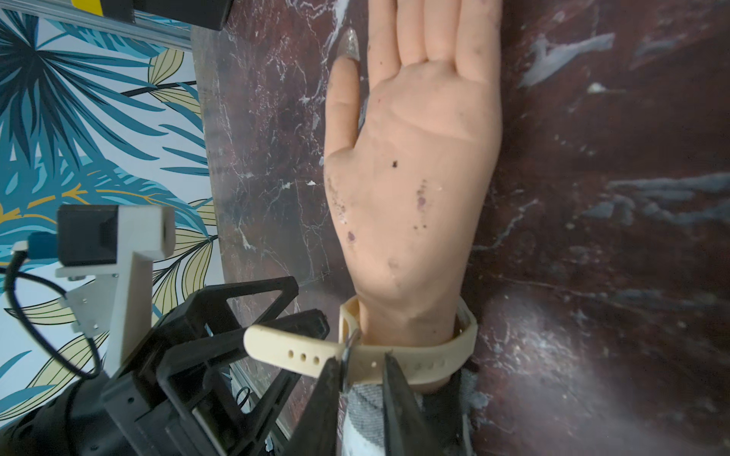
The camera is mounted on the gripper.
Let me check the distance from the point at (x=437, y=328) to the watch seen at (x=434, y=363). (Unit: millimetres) 12 millimeters
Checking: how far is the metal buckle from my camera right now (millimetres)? 96 millimeters
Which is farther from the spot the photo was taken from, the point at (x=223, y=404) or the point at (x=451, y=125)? The point at (x=223, y=404)
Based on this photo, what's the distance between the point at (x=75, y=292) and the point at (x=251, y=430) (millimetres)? 123 millimeters
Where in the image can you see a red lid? Not in the image
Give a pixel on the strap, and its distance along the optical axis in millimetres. (x=285, y=349), 100 millimeters
